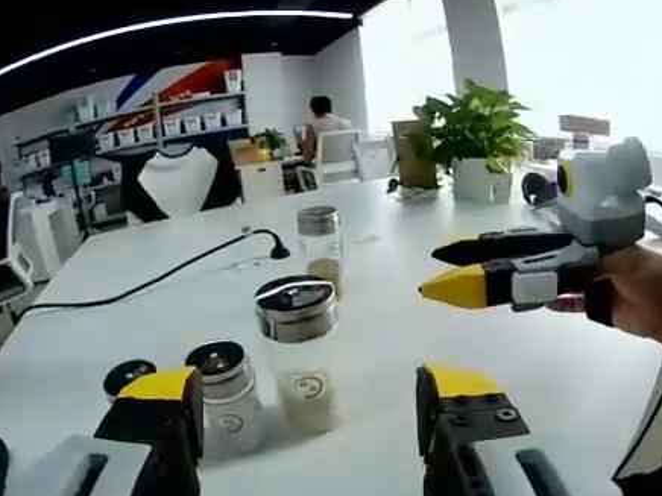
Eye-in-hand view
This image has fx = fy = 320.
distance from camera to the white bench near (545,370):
25 cm
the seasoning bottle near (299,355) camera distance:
20 cm
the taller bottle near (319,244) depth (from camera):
41 cm
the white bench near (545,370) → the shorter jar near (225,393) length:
30 cm
